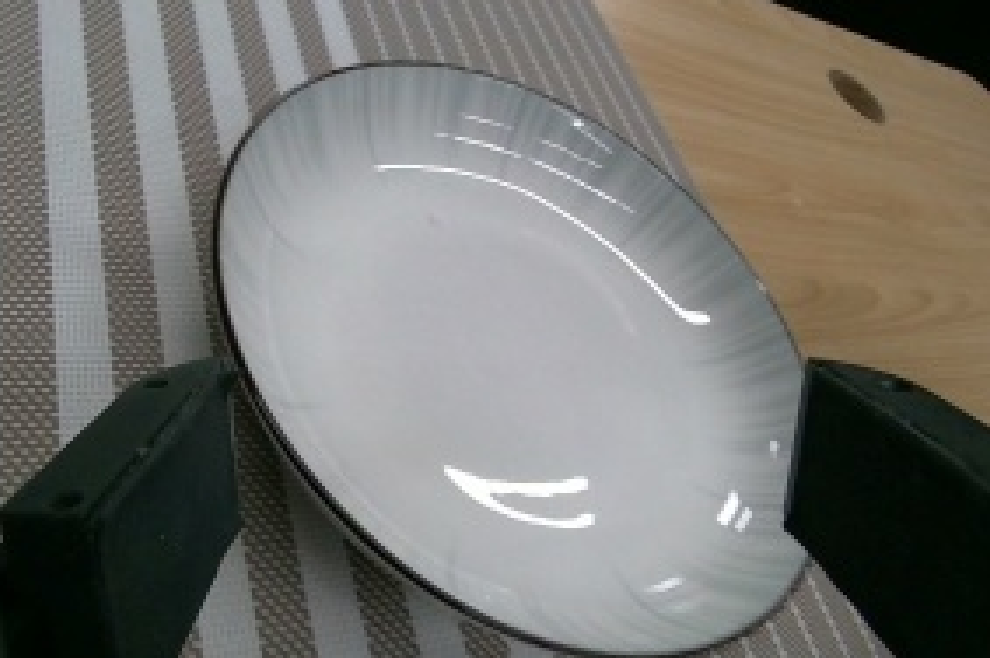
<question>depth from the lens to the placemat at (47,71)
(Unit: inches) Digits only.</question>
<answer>8.1</answer>
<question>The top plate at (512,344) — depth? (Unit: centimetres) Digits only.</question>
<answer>22.6</answer>
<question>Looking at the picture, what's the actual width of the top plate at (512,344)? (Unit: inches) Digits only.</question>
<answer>6.7</answer>
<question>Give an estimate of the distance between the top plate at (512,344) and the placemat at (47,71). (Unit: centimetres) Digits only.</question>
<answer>14.9</answer>
